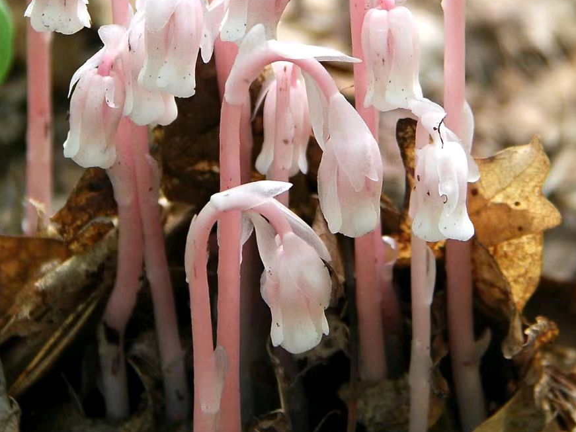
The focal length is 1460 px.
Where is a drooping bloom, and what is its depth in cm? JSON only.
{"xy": [180, 2], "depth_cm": 24.9}
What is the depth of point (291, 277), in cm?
25.1
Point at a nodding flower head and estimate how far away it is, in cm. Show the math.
Pixel: (348, 170)
Opposite edges: (337, 91), (357, 237)
Span in pixels = √((357 - 337)² + (237 - 91)²) = 147 px
Actual span ≈ 2.5 cm
Distance from the camera = focal length · actual span / span in pixels = 1460 · 2.5 / 147 = 24.8 cm
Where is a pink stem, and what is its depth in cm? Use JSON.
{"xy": [455, 115], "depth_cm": 27.5}
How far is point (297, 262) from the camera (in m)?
0.251
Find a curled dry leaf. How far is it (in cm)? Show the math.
Pixel: (47, 280)
Opposite edges: (9, 391), (100, 171)
Span in pixels = √((100 - 9)² + (391 - 171)²) = 238 px
Actual span ≈ 5.0 cm
Distance from the camera = focal length · actual span / span in pixels = 1460 · 5.0 / 238 = 30.7 cm
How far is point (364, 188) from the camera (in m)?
0.252
